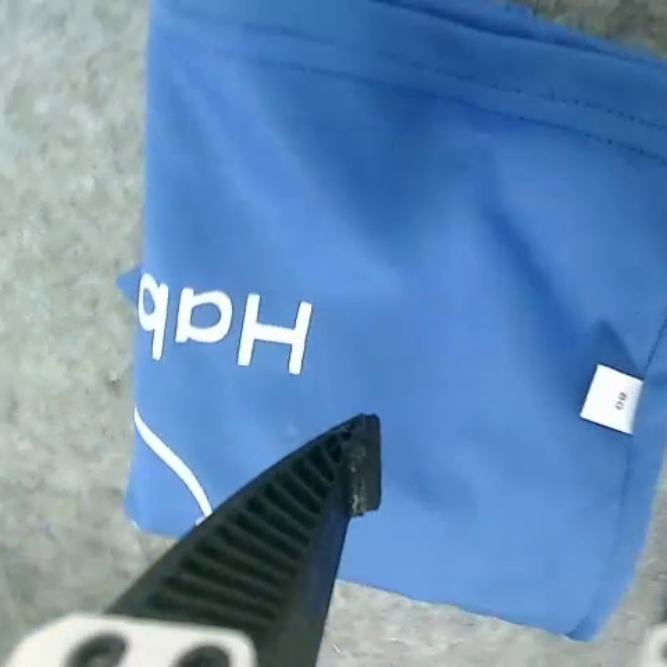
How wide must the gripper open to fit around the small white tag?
0.6 inches

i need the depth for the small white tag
7.3 inches

